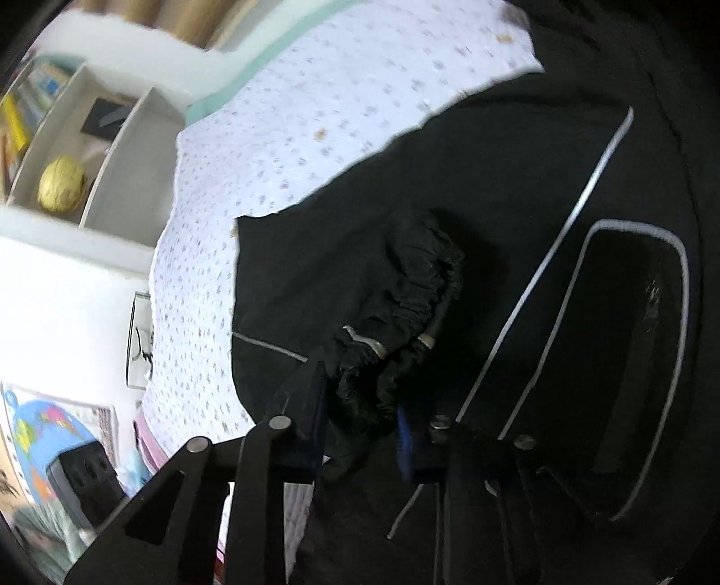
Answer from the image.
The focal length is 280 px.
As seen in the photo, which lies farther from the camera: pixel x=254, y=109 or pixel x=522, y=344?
pixel x=254, y=109
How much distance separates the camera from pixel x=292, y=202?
12.4 inches
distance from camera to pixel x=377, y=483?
6.7 inches
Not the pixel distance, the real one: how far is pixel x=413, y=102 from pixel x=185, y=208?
30.5 inches
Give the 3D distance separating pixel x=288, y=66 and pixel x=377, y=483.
26.3 inches
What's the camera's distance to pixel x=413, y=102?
8.8 inches
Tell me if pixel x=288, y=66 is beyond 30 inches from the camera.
no
